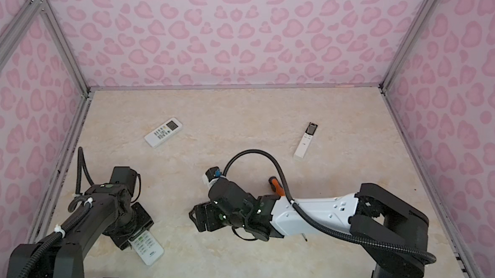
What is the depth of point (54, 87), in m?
1.071
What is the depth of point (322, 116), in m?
1.144
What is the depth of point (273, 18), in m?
1.048
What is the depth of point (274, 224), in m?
0.615
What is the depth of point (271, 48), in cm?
113.4
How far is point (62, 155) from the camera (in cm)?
108.6
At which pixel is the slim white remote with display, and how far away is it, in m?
(307, 136), 1.060 m
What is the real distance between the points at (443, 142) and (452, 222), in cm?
23.9
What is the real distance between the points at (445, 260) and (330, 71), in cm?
69.7
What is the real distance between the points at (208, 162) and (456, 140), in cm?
74.5
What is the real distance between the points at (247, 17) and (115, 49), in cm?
47.7
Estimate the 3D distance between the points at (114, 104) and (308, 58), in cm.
74.8
